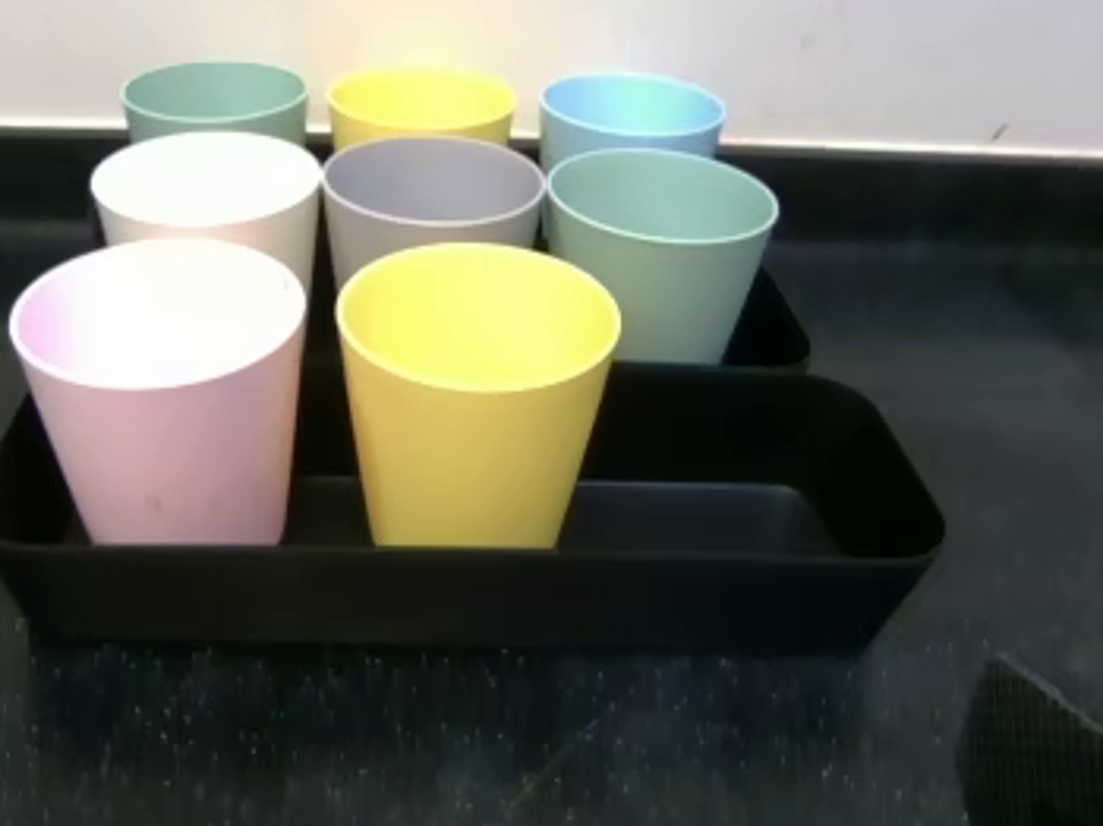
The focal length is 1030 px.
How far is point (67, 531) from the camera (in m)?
0.312
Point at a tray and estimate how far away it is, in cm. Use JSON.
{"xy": [704, 477], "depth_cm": 34.3}
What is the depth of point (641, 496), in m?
0.339
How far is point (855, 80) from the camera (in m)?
0.502
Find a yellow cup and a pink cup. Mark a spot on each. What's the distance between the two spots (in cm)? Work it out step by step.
Yellow cup: pixel (480, 326), depth ≈ 30.1 cm
Pink cup: pixel (155, 326), depth ≈ 29.4 cm
Offset across the image ≈ 9.4 cm
Depth offset = 30.1 - 29.4 = 0.7 cm
Straight-line distance = sqrt(offset across the image^2 + depth offset^2) = sqrt(9.4^2 + 0.7^2) = 9.4 cm
